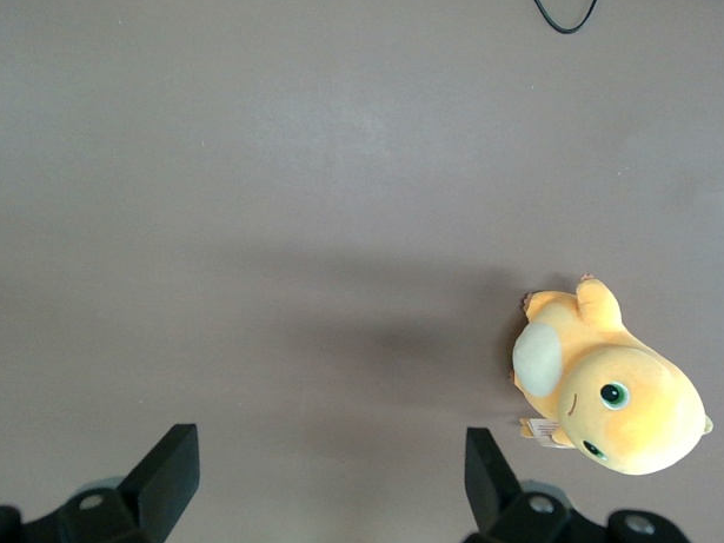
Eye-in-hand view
<question>Pixel <446, 401> — depth?</question>
<answer>Pixel <446, 401> lies at roughly 0.621 m from the camera.</answer>
<question>Pixel <339, 42> — depth?</question>
<answer>Pixel <339, 42> lies at roughly 0.532 m from the camera.</answer>
<question>Pixel <181, 297> — depth?</question>
<answer>Pixel <181, 297> lies at roughly 0.593 m from the camera.</answer>
